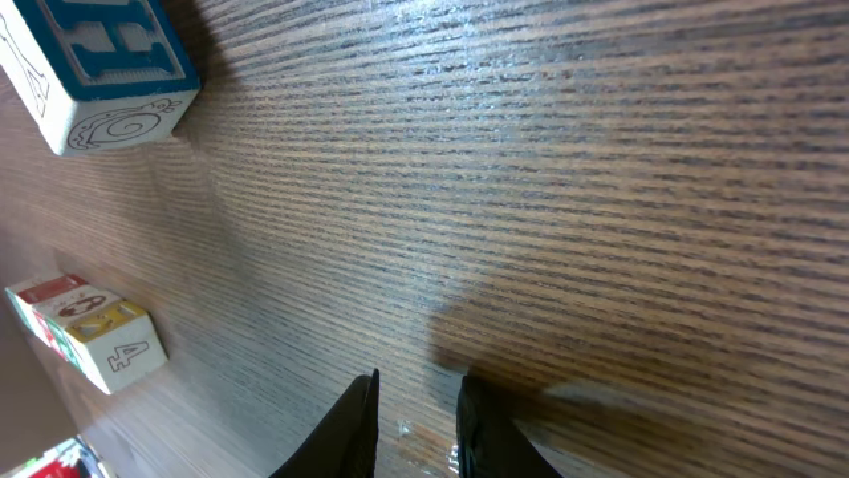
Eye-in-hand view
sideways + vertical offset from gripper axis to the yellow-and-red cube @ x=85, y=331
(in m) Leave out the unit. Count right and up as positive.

-0.160, -0.054

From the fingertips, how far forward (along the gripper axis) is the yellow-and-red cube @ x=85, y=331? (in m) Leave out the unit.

0.093

